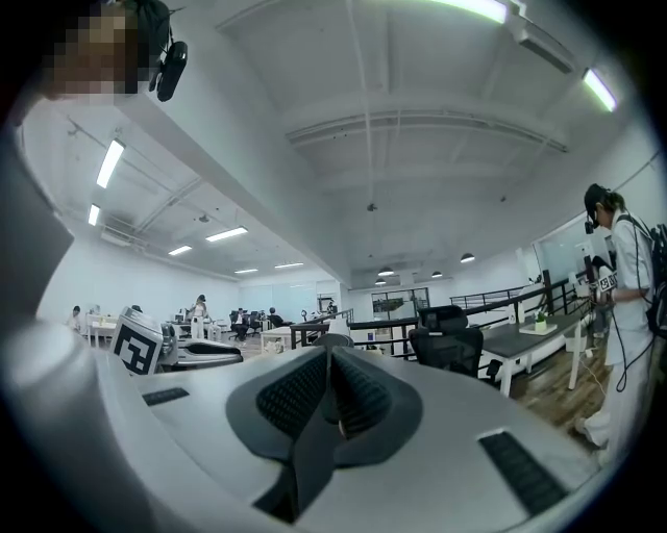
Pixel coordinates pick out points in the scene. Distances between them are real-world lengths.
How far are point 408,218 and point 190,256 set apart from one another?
728.9 cm

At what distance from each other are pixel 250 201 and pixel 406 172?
8.889 ft

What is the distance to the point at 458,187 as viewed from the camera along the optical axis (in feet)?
9.000

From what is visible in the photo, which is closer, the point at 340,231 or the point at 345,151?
the point at 345,151

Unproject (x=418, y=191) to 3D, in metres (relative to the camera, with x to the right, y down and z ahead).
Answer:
(1.839, -1.598, 2.950)

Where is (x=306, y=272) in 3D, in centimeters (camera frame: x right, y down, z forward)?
(-100.5, 27.8, 596.0)

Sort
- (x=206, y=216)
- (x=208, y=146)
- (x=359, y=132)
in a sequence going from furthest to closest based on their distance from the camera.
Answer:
(x=206, y=216)
(x=359, y=132)
(x=208, y=146)

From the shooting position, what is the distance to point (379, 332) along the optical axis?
767.9cm

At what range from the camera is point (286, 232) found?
1859 mm

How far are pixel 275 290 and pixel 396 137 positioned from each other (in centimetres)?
569.8

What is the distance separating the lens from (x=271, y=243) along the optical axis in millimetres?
5113

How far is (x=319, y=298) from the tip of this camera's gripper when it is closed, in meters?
5.752

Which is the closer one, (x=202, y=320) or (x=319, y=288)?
(x=202, y=320)

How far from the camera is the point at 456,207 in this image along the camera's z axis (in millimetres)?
3392

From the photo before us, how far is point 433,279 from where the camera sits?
553.1 centimetres

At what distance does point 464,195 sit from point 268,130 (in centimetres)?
418.3

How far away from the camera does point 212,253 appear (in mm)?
5196

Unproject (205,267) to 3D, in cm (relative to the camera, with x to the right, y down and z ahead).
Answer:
(-475.1, 7.5, 491.7)

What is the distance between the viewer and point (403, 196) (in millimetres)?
3133

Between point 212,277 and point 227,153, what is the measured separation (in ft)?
19.897

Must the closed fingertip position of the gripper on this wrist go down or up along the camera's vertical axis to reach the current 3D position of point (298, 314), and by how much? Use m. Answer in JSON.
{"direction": "down", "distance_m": 1.778}

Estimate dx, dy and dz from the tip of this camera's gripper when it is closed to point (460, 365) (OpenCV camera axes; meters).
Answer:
(0.787, 0.568, 0.597)

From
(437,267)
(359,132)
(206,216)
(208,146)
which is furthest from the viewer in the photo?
(437,267)

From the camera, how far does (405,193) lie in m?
3.036

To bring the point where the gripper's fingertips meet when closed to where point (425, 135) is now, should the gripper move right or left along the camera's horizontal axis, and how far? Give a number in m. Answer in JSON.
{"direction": "right", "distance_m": 1.393}

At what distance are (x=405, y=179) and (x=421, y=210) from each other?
1.308 metres
